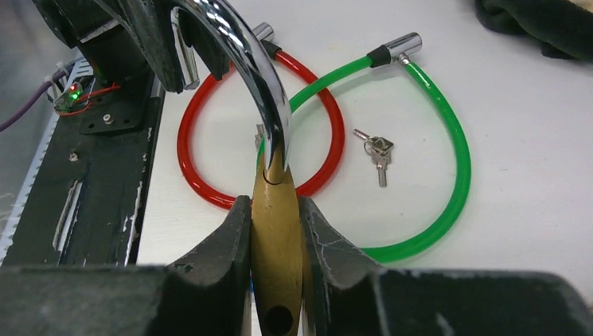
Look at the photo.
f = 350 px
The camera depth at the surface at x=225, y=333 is 2.8 inches.
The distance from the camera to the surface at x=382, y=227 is 11.3 inches.
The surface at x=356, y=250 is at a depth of 3.6 inches.
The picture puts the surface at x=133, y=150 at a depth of 13.8 inches.
